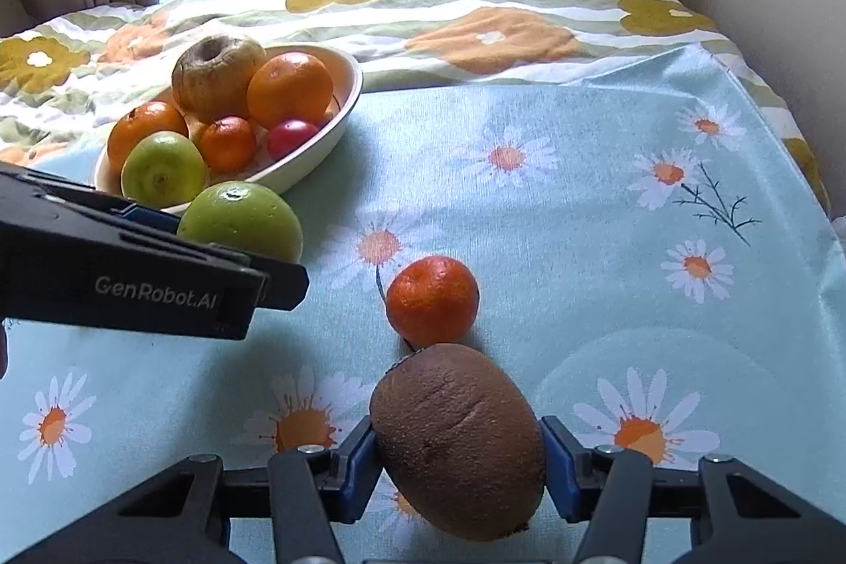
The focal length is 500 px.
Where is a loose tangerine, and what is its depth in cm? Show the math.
Pixel: (433, 299)
Edge pixels: (385, 310), (478, 292)
Size in pixels = √((478 - 385)² + (310 - 292)²) = 95 px
True size ≈ 3.9 cm
Distance = focal length × true size / size in pixels = 500 × 3.9 / 95 = 20.5 cm
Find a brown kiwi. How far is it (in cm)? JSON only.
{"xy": [461, 439], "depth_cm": 11.9}
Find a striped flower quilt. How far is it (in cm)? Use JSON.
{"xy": [485, 27], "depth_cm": 77.0}
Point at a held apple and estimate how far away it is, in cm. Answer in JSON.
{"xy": [242, 220], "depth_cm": 17.4}
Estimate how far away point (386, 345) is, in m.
0.215
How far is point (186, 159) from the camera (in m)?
0.242
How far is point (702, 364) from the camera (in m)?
0.199
